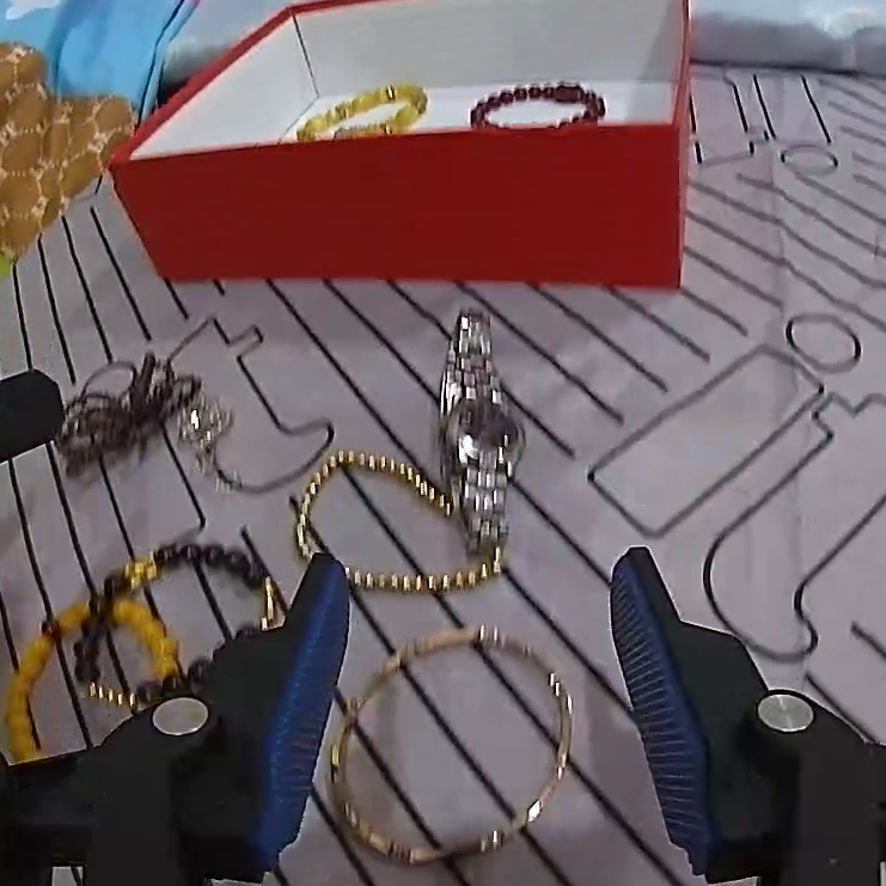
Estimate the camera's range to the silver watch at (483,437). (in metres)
0.218 m
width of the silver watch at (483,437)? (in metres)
0.025 m
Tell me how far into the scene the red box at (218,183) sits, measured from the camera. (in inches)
10.5 in
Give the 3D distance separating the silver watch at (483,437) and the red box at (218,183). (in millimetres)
146 mm
